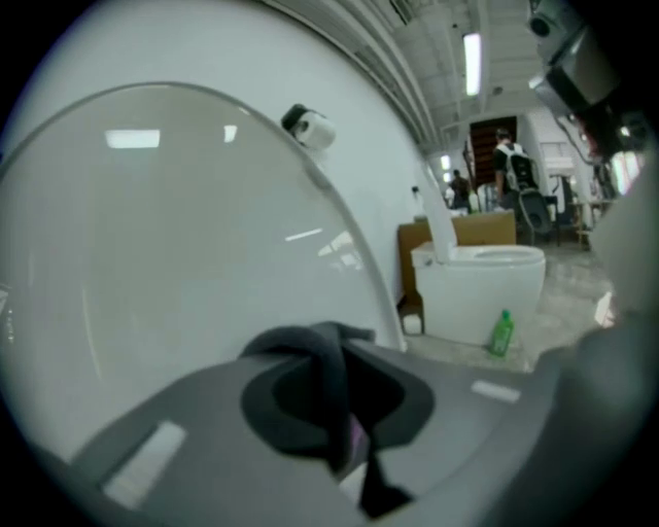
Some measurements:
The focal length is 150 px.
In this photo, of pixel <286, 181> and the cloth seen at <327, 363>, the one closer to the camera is the cloth seen at <327, 363>.
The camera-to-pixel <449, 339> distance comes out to 66.6 cm.
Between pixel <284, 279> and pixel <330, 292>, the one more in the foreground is pixel <284, 279>.
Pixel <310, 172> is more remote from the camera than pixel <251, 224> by 2.9 cm.
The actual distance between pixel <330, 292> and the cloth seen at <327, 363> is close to 6.2 cm.
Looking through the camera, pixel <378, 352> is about 8.0 cm away.
